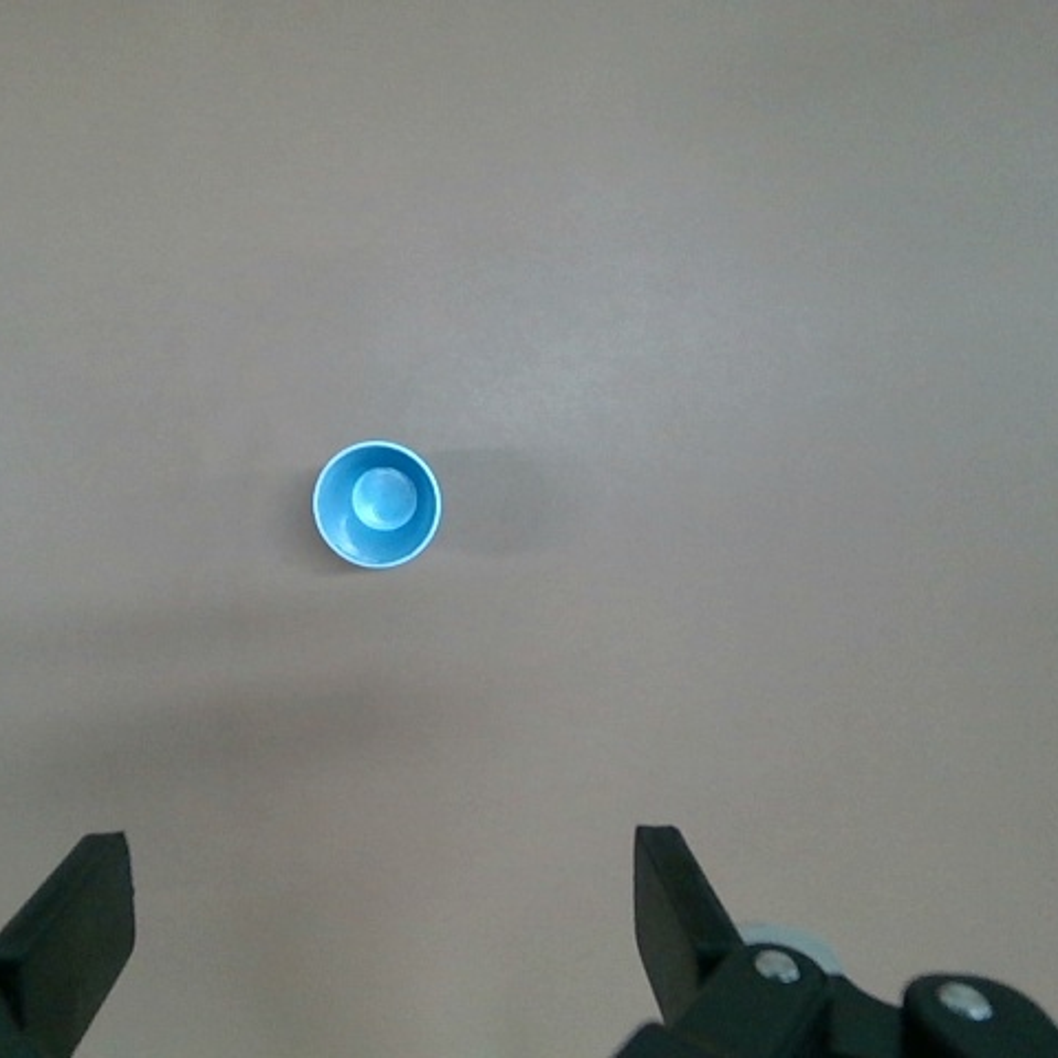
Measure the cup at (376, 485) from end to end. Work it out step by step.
Actual size ≈ 8.9 cm
Edges: (376, 441), (376, 567)
Size in the image = 567 - 441 = 126 px
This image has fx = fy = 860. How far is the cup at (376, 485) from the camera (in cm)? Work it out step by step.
Distance from the camera = focal length · actual size / size in the image = 860 · 8.9 / 126 = 60.7 cm
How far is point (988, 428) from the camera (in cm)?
62.4
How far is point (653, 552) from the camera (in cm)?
63.4
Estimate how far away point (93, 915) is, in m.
0.134
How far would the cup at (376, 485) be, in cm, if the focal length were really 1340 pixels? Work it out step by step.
Distance from the camera = focal length · actual size / size in the image = 1340 · 8.9 / 126 = 94.7 cm
